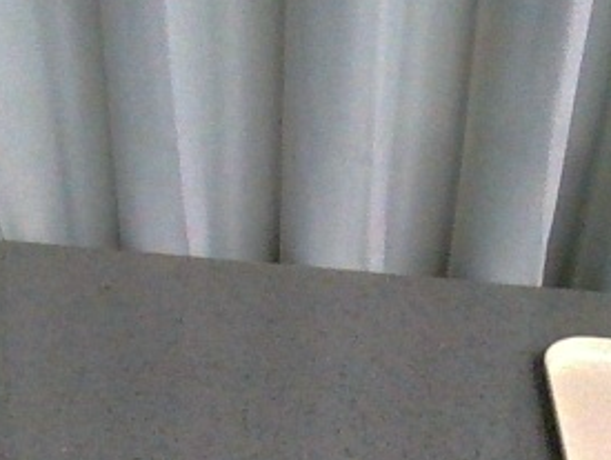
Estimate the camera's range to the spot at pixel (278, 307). 651 millimeters, roughly.
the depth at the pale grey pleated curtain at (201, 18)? Roughly 638 millimeters from the viewpoint.
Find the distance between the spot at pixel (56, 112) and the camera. I'd estimate 697 millimeters.
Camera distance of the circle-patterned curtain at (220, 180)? I don't see the circle-patterned curtain anywhere in the frame.
